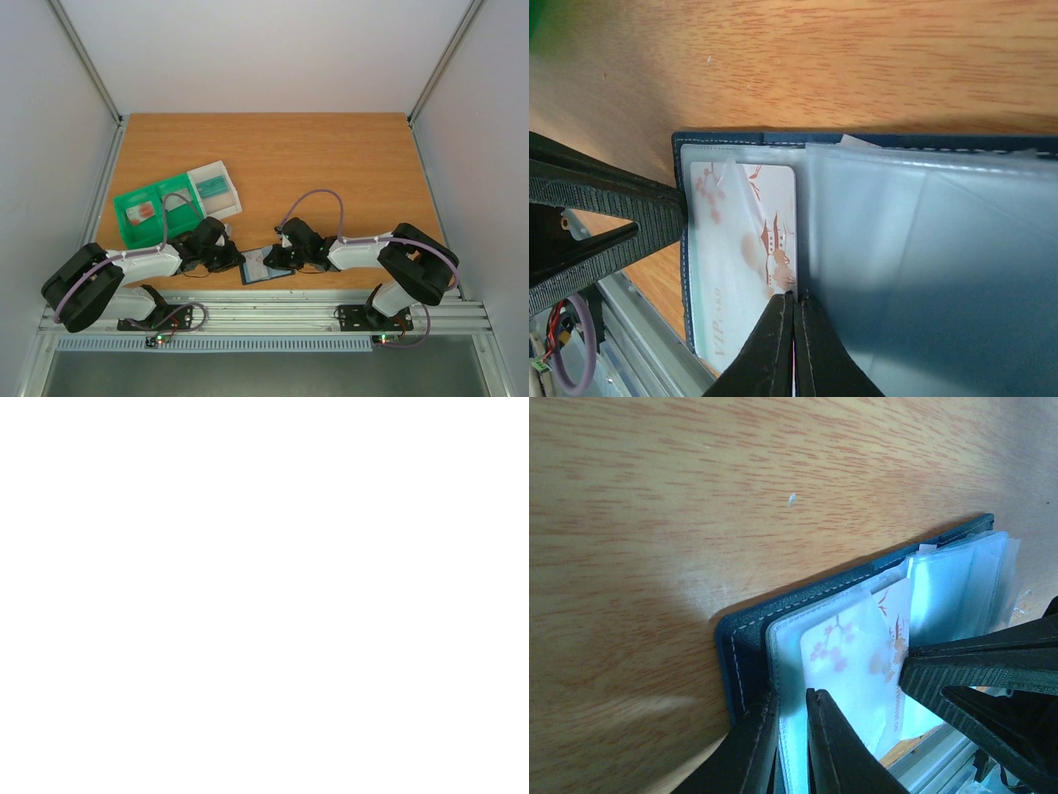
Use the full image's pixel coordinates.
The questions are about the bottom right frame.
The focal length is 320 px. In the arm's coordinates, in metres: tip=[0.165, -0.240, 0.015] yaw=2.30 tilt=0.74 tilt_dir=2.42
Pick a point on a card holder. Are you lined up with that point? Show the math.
Card holder: at (736, 644)
Spot straight below the gripper: (788, 704)
Error right in the picture: about -0.015 m
Error up in the picture: about 0.024 m
Picture right, in the arm's axes = (cos(yaw), sin(yaw)) = (cos(2.30), sin(2.30)) = (-0.666, 0.746)
Picture up, in the arm's axes = (-sin(yaw), cos(yaw)) = (-0.746, -0.666)
Move = error right * picture right + error up * picture up = -0.015 * (-0.666, 0.746) + 0.024 * (-0.746, -0.666) = (-0.008, -0.027) m
Goal = tip + move = (0.165, -0.240) + (-0.008, -0.027) = (0.157, -0.267) m
Distance to move = sqrt((-0.008)^2 + (-0.027)^2) = 0.028 m
Lined up (within 0.02 m)? 0.028 >= 0.02, so no
